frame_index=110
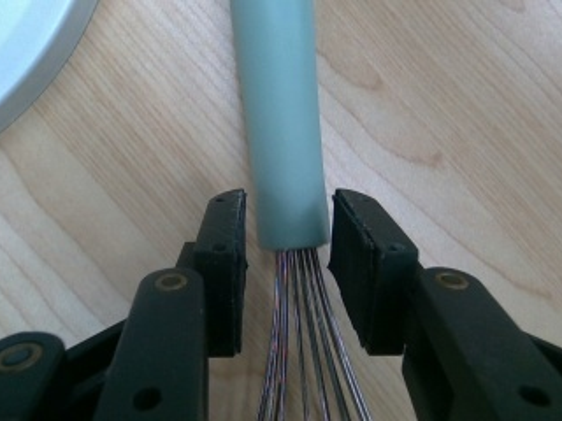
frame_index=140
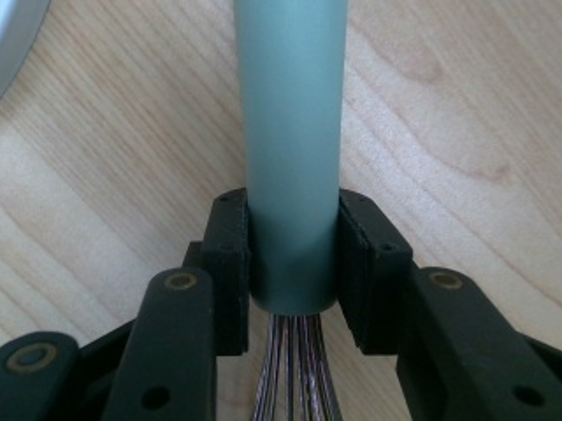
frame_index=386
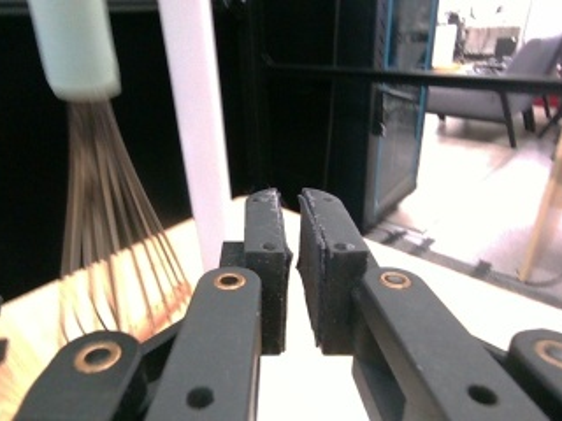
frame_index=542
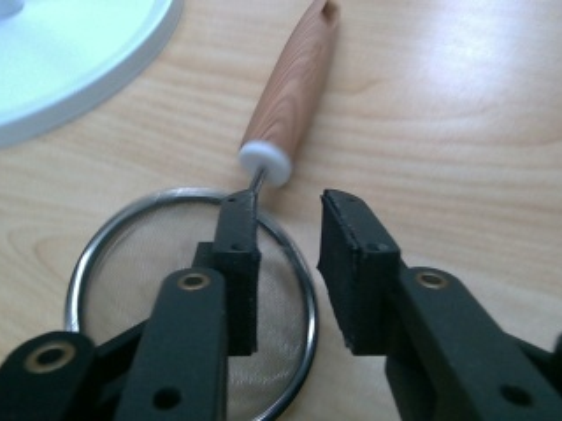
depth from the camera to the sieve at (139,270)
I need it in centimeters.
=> The camera is 14.0 cm from the sieve at (139,270).
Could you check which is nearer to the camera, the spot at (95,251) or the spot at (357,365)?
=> That would be the spot at (357,365).
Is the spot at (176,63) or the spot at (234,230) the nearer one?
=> The spot at (234,230), it seems.
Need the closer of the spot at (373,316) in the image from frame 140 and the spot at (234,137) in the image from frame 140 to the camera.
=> That's the spot at (373,316) in the image from frame 140.
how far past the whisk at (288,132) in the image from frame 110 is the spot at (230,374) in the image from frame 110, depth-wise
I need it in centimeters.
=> by 3.4 cm
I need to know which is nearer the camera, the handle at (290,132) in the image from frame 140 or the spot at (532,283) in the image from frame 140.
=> Pretty sure it's the handle at (290,132) in the image from frame 140.
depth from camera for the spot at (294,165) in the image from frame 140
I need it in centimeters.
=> 7.6 cm, roughly.
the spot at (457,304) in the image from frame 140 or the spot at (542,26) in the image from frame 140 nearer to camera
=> The closer one is the spot at (457,304) in the image from frame 140.
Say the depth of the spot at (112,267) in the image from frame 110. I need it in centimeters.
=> About 12.7 cm.
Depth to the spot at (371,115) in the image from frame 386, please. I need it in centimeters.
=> It's 148.2 cm away.
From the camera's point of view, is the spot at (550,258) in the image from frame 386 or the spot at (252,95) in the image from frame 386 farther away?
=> I'd go with the spot at (550,258) in the image from frame 386.
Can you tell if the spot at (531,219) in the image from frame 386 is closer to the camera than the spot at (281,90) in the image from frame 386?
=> nope
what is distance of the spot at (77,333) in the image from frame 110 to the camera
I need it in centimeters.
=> Approximately 12.7 cm.
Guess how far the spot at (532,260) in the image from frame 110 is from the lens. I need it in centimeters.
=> Approximately 13.9 cm.
